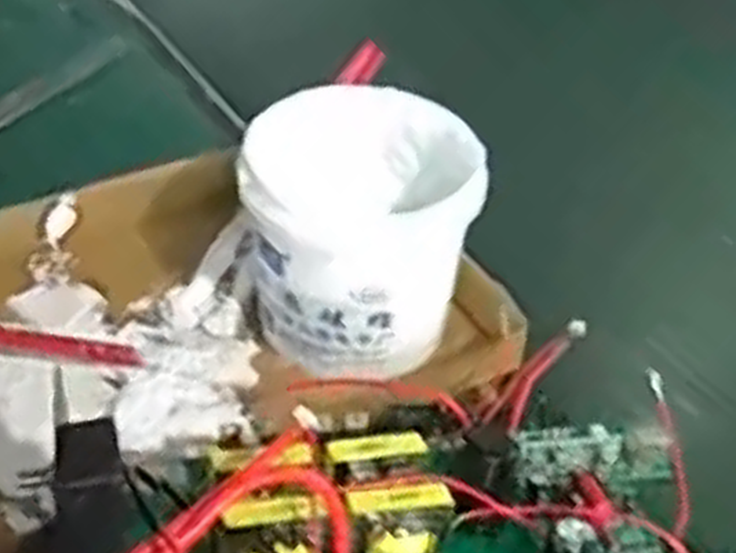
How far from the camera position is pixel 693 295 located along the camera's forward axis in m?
1.48

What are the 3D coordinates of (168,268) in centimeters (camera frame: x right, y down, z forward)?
(-12.6, -0.5, 69.1)

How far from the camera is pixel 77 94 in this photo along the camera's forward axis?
0.81 metres

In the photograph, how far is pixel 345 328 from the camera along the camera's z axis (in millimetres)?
569

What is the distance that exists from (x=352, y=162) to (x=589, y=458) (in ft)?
0.63

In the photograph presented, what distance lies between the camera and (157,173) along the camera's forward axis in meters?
0.68

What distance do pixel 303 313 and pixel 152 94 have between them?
306mm

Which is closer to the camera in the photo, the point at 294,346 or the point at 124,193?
the point at 294,346

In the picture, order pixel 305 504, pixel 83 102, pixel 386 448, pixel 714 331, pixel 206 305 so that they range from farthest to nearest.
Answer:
pixel 714 331 > pixel 83 102 > pixel 206 305 > pixel 386 448 > pixel 305 504

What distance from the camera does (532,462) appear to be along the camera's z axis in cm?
47.9

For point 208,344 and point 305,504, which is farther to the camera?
point 208,344

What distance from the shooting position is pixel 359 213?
554mm

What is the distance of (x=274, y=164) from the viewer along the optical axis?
0.56 meters

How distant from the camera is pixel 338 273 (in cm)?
54.7

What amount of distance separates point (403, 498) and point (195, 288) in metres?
0.24

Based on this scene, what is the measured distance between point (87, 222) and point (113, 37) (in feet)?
0.73

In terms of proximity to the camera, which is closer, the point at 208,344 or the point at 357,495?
the point at 357,495

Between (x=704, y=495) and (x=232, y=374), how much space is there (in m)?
1.11

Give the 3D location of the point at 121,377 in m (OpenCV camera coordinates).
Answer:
(-0.131, 0.053, 0.583)

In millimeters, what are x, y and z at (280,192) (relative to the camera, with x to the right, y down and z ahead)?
(-45, -43, 552)

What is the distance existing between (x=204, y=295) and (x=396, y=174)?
140 millimetres

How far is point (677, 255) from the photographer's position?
1.50m

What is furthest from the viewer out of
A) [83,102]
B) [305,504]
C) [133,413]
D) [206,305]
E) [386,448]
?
[83,102]
